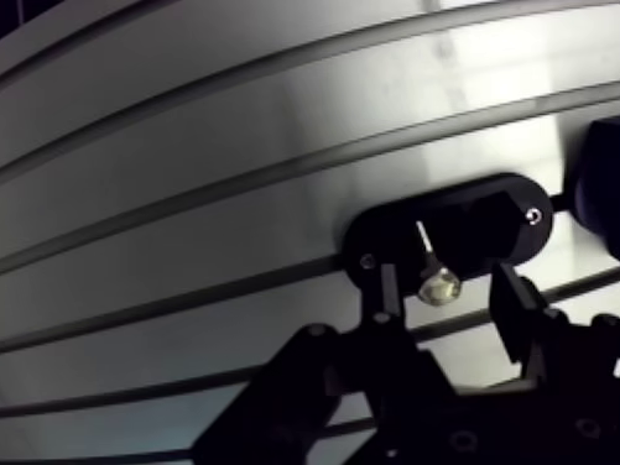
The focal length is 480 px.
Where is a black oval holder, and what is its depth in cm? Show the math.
Pixel: (472, 212)
Opposite edges: (343, 264), (552, 207)
Size in pixels = √((552 − 343)² + (264 − 207)²) = 217 px
Actual size ≈ 10.4 cm
Distance from the camera = focal length × actual size ÷ size in pixels = 480 × 10.4 ÷ 217 = 23.0 cm
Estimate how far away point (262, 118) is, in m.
0.21
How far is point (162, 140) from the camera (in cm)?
21.0
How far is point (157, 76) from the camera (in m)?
0.20
